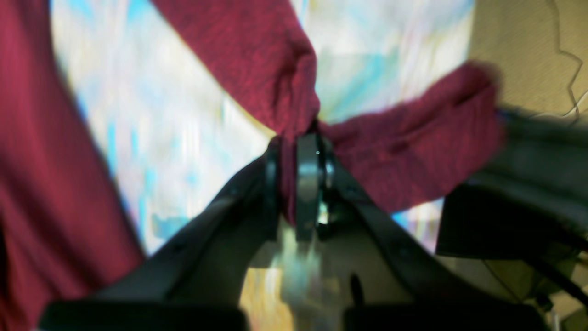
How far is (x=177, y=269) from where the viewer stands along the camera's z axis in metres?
0.055

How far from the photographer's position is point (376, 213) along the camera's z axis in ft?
0.240

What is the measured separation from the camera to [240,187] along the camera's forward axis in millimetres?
85

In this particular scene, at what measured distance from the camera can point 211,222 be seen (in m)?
0.069

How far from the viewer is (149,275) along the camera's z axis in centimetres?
5.3

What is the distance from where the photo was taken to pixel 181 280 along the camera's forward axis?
0.171ft

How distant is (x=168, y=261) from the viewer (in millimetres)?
57

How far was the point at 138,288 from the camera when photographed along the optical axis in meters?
0.050
